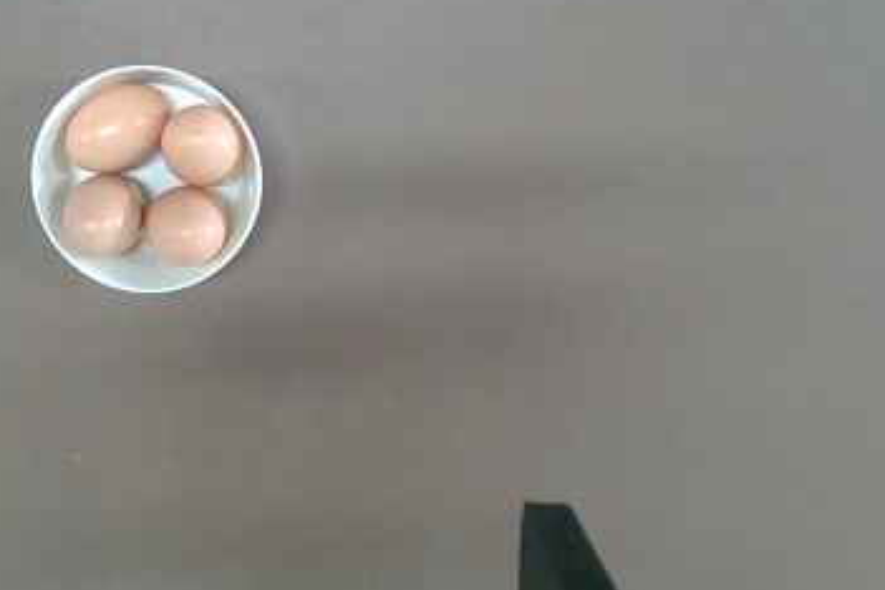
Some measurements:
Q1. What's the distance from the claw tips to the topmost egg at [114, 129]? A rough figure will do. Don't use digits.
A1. thirty-six centimetres

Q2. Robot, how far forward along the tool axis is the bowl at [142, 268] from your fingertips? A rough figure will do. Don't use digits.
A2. thirty-five centimetres

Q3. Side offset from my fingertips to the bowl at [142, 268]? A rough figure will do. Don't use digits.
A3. left by seven centimetres

